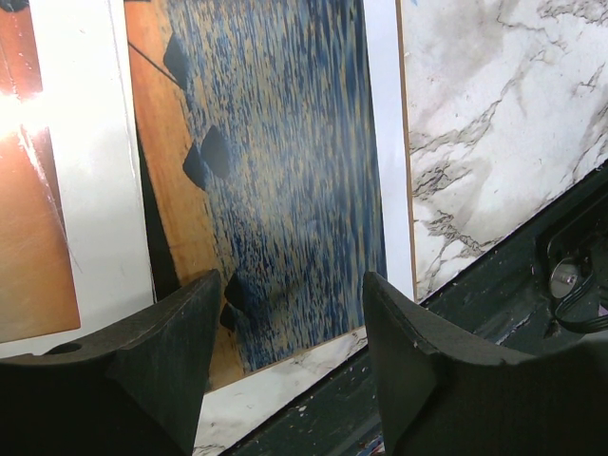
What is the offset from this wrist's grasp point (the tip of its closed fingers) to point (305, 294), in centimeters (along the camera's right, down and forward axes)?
(0.6, 1.0, 2.4)

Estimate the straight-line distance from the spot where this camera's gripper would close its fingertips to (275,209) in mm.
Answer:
30

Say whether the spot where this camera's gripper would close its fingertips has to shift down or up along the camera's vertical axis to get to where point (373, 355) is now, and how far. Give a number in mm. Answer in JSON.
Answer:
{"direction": "down", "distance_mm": 22}

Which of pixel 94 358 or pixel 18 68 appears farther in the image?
pixel 18 68

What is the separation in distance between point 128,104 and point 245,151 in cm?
4.3

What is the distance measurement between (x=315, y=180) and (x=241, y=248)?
0.043 metres

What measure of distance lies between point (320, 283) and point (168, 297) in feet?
0.260

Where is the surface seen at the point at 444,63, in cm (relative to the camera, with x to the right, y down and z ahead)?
(6.6, -8.2, 17.9)

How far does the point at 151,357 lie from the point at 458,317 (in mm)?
195

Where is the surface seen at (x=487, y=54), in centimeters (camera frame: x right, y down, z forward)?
(9.3, -9.2, 19.1)

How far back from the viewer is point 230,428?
0.176 metres

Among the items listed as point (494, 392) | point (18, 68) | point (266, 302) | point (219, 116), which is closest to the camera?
point (494, 392)

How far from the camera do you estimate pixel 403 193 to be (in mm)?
185

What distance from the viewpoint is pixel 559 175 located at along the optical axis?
0.242 m

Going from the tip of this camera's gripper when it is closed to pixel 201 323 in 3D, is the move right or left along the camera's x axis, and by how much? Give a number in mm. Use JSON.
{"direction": "left", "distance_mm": 28}

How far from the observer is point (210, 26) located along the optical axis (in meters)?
0.129

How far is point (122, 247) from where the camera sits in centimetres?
13.4

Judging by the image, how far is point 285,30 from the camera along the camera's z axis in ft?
0.463

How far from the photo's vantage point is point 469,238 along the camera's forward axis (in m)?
0.217

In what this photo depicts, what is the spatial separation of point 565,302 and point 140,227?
11.33 inches

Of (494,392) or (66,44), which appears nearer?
(494,392)

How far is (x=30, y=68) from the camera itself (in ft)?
0.364

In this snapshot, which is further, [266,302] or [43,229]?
[266,302]

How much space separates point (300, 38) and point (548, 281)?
0.761ft

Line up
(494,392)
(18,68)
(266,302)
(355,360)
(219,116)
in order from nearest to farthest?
(494,392), (18,68), (219,116), (266,302), (355,360)

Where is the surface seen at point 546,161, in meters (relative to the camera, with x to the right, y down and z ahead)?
(0.151, -0.045, 0.233)

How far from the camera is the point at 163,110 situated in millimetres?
129
